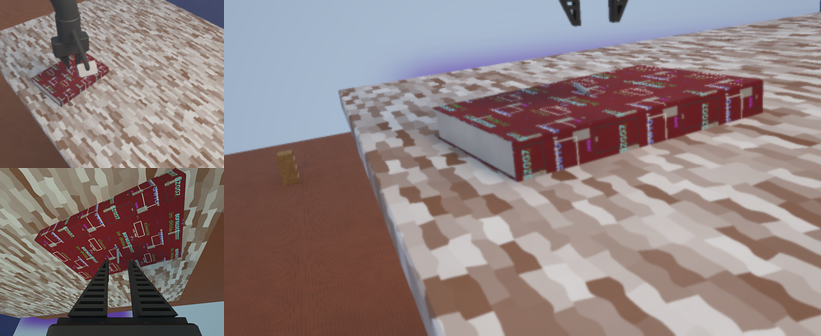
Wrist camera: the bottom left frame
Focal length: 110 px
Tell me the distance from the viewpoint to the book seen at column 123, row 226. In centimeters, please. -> 17.5 cm
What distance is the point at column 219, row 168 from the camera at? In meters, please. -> 0.145 m
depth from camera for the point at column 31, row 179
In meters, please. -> 0.149 m
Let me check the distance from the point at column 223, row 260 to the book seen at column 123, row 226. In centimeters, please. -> 259.9 cm
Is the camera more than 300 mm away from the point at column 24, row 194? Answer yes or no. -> no
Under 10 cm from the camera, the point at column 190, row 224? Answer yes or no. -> no
